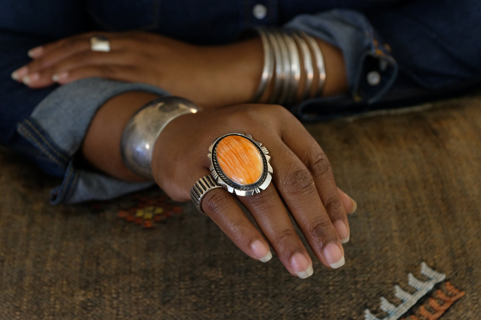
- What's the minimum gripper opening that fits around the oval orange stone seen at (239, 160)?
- 2.2 centimeters
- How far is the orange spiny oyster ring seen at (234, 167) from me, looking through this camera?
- 26.7 centimeters
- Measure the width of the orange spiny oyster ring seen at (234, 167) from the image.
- 3.5 centimeters
